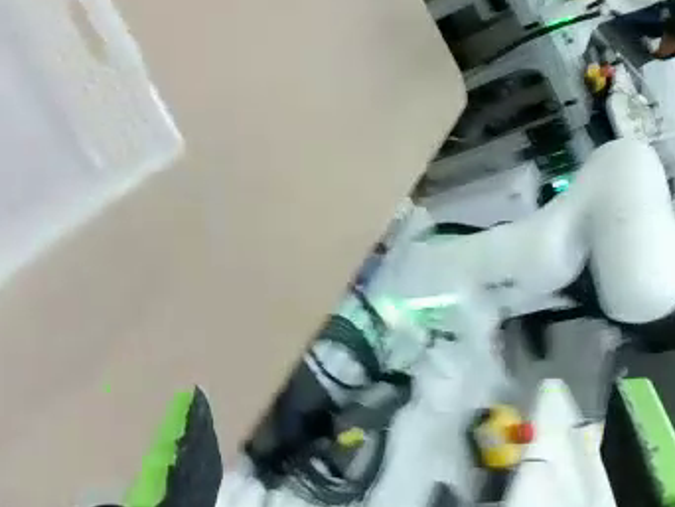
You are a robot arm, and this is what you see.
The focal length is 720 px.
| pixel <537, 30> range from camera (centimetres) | 216 |
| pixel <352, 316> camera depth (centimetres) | 94 |
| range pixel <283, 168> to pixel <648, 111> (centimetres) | 202 |
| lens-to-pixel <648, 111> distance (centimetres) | 228 |
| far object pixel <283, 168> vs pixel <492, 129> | pixel <492, 129> |
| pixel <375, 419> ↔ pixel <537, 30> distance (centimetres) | 171 |
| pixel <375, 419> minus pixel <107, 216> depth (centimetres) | 36 |
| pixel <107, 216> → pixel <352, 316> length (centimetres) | 50 |
